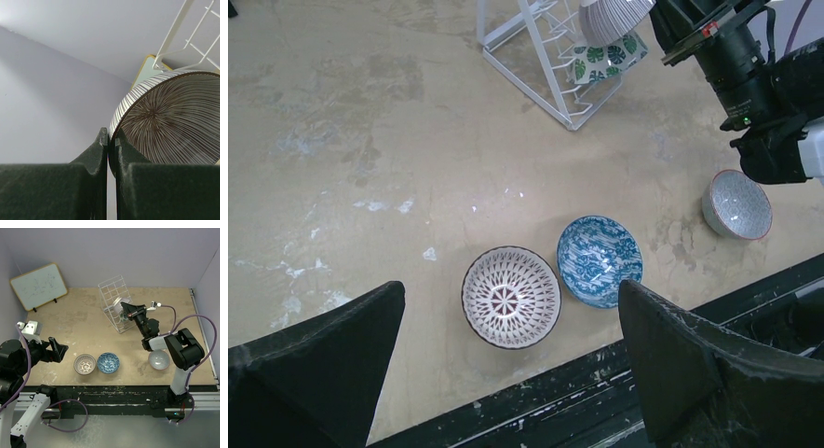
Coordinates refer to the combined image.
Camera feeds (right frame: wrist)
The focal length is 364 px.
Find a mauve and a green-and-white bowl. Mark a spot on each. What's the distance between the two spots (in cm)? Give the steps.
Mauve: pixel (511, 297), depth ~ 44.7 cm
Green-and-white bowl: pixel (605, 58), depth ~ 48.4 cm
Difference across the image ~ 33.7 cm
Depth difference = 48.4 - 44.7 = 3.7 cm
Straight-line distance = sqrt(difference across the image**2 + depth difference**2) = sqrt(33.7**2 + 3.7**2) = 33.9 cm
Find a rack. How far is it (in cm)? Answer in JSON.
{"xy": [550, 74], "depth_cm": 51.5}
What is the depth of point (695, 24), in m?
0.373
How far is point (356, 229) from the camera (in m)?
0.435
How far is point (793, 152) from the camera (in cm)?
39.6
